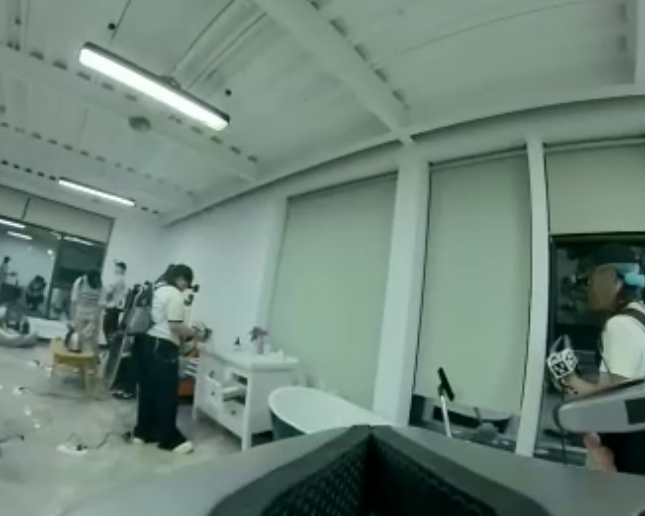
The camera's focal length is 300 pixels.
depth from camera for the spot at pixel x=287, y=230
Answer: 348 cm
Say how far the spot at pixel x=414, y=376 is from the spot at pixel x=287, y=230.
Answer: 216 cm
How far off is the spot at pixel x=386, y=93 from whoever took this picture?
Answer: 205 cm
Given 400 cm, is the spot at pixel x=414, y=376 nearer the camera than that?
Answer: yes
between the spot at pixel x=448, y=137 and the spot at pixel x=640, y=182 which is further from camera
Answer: the spot at pixel x=448, y=137
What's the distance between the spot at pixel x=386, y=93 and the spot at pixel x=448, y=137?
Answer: 57 cm
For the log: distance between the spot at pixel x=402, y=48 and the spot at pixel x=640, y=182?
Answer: 176 cm
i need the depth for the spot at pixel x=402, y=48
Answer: 169 cm
